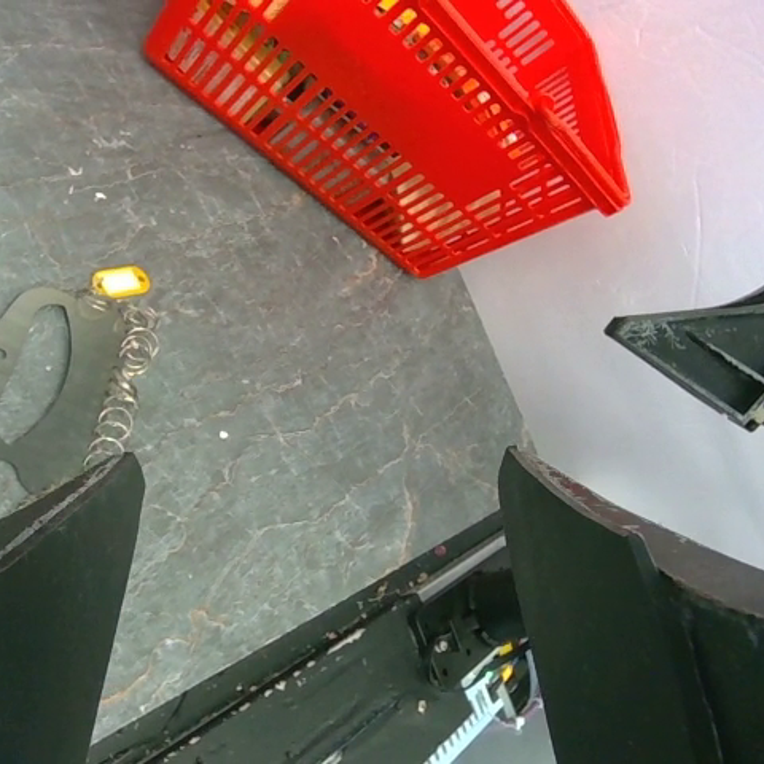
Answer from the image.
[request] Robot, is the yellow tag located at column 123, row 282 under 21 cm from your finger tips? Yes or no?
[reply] No.
